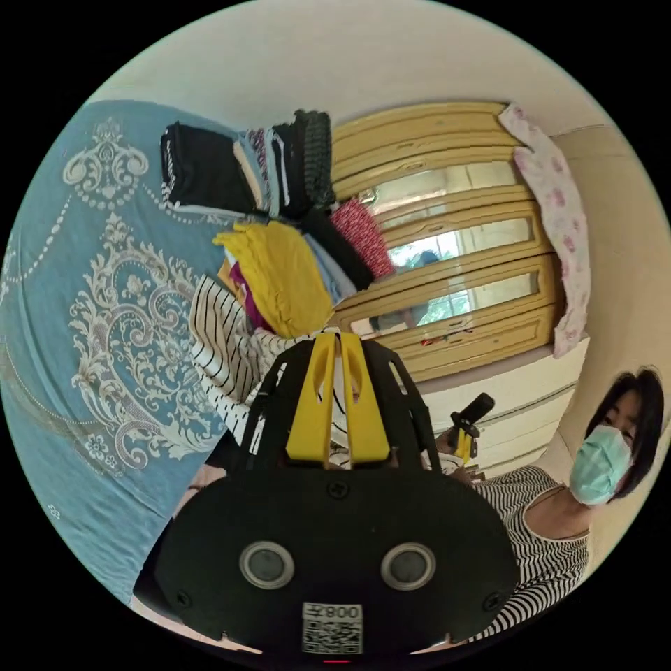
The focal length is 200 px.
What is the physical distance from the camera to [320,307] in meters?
0.687

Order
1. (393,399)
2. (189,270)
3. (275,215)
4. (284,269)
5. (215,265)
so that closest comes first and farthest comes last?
(393,399) < (189,270) < (215,265) < (284,269) < (275,215)

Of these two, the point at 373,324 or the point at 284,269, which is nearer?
the point at 284,269

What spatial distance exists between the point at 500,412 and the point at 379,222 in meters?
1.836

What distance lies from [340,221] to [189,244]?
578 mm

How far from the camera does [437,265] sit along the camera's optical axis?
1.073 metres

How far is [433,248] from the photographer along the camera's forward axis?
103.1 centimetres

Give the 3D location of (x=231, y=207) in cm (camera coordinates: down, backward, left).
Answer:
(-41.6, -47.3, 33.3)

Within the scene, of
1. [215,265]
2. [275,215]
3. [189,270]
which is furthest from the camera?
[275,215]

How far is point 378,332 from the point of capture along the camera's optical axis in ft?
4.640

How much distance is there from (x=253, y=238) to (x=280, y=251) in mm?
93

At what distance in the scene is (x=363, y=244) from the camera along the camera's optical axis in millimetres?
746

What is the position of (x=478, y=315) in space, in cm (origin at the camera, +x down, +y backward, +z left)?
(-18.7, -117.6, -98.7)

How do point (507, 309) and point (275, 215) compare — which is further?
point (507, 309)

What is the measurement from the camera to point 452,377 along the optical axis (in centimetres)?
138.1

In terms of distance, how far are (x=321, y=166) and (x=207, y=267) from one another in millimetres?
553

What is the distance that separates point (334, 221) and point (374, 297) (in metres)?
0.632

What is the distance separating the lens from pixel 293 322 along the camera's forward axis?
1.756 feet

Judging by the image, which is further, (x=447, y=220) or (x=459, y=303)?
(x=459, y=303)

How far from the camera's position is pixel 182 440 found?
10.42 inches

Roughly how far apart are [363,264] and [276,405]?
2.596 ft

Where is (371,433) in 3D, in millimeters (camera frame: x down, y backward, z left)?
(34, -68, -12)

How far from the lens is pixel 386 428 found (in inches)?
2.73
